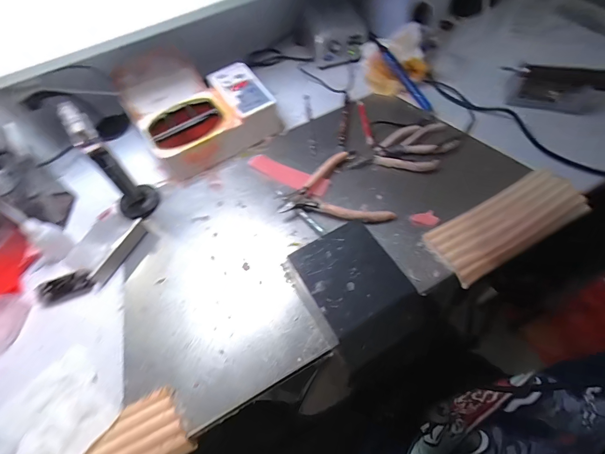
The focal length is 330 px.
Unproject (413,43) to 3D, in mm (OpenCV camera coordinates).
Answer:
(199, -328, 589)

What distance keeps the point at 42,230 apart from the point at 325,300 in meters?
0.371

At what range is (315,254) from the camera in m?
0.315

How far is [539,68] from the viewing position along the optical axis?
1.664ft

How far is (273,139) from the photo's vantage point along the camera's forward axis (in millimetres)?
535

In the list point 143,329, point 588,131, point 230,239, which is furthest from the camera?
point 588,131

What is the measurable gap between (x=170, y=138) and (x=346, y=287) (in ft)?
1.197

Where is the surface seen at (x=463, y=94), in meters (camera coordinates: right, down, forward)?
(0.271, -0.223, 0.556)

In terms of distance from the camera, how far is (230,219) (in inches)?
17.70

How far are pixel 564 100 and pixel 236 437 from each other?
2.337ft

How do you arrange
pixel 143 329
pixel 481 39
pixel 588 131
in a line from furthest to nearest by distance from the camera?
pixel 481 39, pixel 588 131, pixel 143 329

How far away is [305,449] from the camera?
46.4cm

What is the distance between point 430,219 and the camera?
1.383ft

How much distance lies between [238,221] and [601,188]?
495 mm

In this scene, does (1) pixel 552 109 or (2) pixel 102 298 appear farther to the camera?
(1) pixel 552 109

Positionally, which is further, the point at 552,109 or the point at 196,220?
the point at 552,109

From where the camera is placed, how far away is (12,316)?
0.400 m

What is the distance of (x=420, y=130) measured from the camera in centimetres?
50.3

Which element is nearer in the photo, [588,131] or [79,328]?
[79,328]

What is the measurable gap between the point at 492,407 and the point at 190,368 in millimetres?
329

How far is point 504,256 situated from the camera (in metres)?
0.395

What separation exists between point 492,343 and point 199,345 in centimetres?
47.9

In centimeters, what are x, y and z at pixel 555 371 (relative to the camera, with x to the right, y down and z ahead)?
(26.6, 15.1, 34.7)
